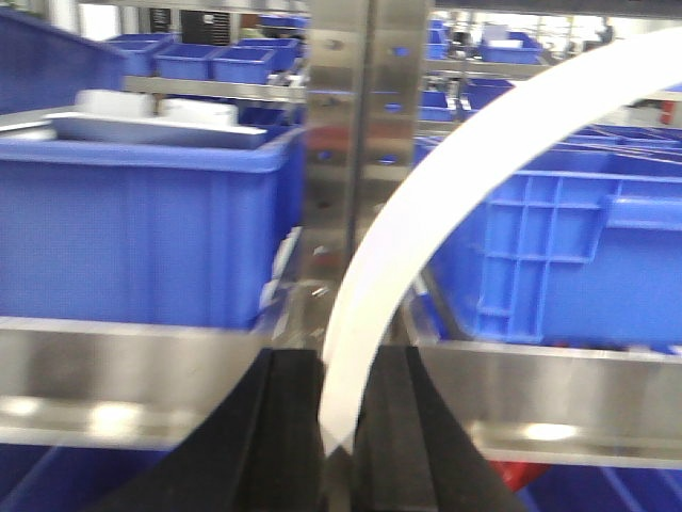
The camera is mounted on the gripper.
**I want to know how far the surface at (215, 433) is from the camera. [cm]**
8.1 cm.

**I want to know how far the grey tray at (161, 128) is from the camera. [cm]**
48.5 cm.

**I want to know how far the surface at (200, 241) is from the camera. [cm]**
44.3 cm.

